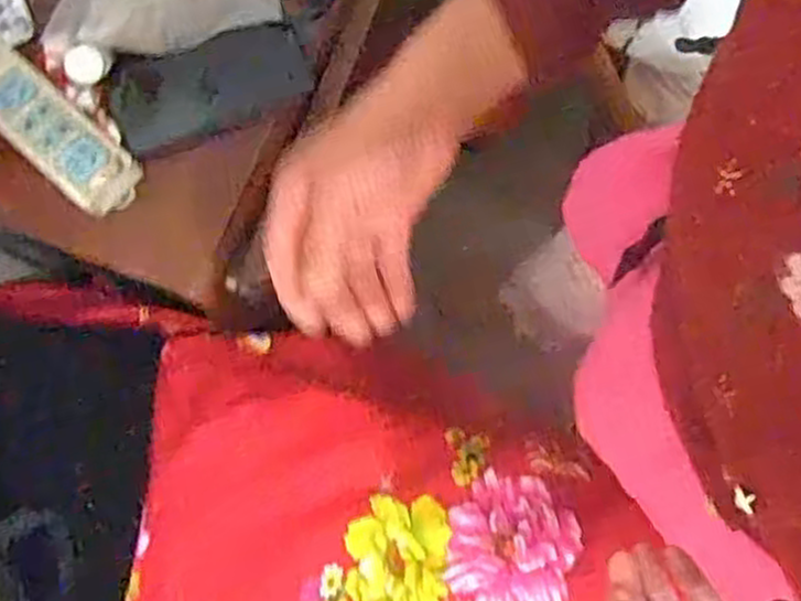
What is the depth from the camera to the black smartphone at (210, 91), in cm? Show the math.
Opposite edges: (111, 116), (308, 54)
Actual span across the line of sight ≈ 18.2 cm
Span in pixels = √((308 - 111)² + (116 - 54)²) = 207 px
Focal length ≈ 850 px
Depth = focal length · actual span / span in pixels = 850 · 18.2 / 207 = 74.7 cm
